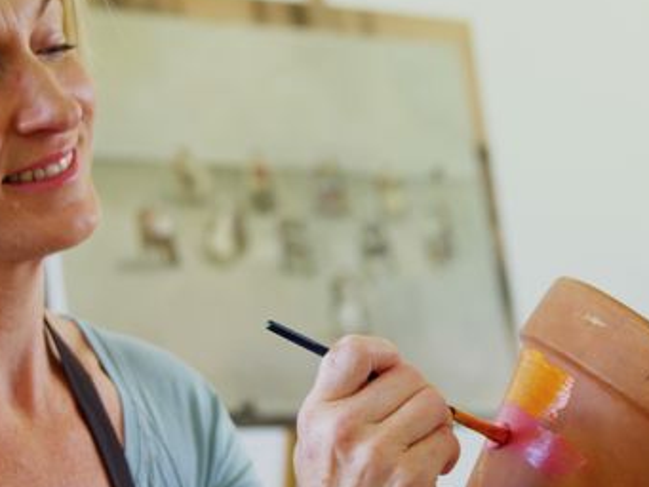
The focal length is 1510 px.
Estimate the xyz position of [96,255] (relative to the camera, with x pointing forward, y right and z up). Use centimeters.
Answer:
(231, -35, -2)

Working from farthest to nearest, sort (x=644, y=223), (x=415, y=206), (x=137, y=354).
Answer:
(x=644, y=223), (x=415, y=206), (x=137, y=354)

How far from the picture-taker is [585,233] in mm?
3216

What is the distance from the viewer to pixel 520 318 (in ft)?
9.70

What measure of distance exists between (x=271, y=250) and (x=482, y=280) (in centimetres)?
49

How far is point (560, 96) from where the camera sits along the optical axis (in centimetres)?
320

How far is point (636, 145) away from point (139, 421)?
209 centimetres

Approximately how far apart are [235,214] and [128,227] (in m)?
0.23

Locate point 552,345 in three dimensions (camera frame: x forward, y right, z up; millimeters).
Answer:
(1118, 168, -75)

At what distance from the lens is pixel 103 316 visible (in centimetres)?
229

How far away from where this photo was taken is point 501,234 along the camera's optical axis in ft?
9.58

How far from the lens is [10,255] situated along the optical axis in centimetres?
128

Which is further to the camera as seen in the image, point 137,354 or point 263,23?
point 263,23

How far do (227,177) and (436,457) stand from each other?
1.43 meters

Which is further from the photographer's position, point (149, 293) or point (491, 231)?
point (491, 231)

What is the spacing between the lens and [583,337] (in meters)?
1.09

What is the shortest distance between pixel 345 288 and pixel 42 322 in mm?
1274

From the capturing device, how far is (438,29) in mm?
2889

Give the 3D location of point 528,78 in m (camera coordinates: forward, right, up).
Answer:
(3.13, 0.42, 0.34)

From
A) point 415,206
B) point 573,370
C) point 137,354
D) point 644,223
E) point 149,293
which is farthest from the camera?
point 644,223

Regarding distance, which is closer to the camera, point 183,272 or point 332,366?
point 332,366

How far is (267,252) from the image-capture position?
2.56 m

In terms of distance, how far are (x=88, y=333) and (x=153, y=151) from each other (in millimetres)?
931
